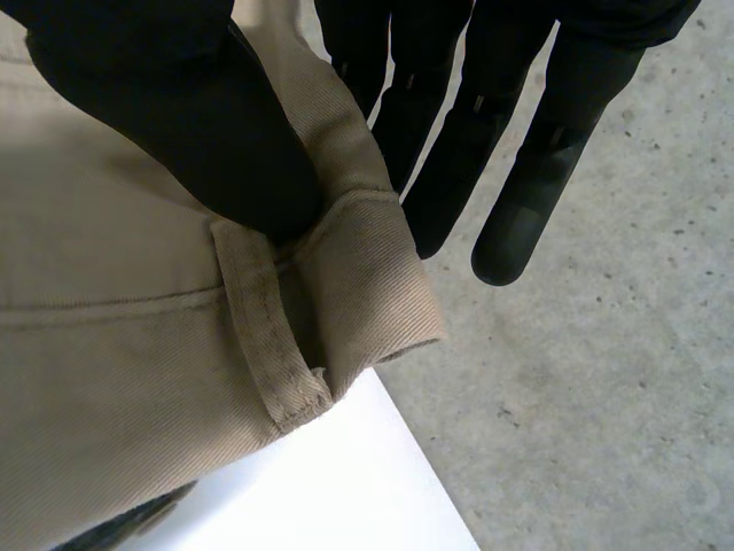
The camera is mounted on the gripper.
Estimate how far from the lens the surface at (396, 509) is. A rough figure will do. Roughly 37 cm from the viewpoint.
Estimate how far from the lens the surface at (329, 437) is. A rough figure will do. Roughly 34 cm from the viewpoint.
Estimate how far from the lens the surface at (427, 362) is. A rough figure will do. Roughly 54 cm from the viewpoint.
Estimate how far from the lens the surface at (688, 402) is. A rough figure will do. Roughly 47 cm from the viewpoint.
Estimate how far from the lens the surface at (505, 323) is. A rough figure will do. Roughly 52 cm from the viewpoint.
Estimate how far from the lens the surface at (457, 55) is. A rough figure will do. Roughly 56 cm from the viewpoint.
